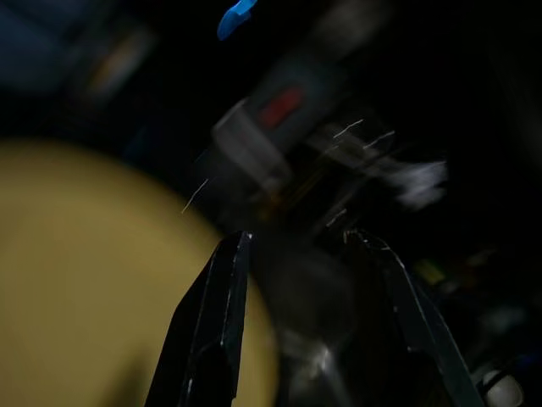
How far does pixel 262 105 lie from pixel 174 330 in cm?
51.1

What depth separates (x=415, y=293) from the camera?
77 mm

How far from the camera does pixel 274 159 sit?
572 millimetres

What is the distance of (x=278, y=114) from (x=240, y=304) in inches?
19.33

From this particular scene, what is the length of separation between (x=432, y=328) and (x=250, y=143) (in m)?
0.505

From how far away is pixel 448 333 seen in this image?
2.76 inches

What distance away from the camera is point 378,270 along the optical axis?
8.2 cm

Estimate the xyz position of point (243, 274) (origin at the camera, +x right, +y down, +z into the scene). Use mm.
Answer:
(-9, 20, 89)

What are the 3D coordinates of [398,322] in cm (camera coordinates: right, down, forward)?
(2.5, 2.5, 7.0)

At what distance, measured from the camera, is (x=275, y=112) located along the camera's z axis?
1.793ft

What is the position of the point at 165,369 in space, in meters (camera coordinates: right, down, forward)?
(-0.021, 0.033, 0.065)

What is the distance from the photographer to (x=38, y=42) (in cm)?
37.2

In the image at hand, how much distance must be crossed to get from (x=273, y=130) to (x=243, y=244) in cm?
47.0

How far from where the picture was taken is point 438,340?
68 millimetres

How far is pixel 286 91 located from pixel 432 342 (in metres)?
0.511

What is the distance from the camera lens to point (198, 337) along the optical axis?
0.220 ft

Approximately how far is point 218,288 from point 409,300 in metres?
0.042

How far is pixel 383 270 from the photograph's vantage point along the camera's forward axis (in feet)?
0.268
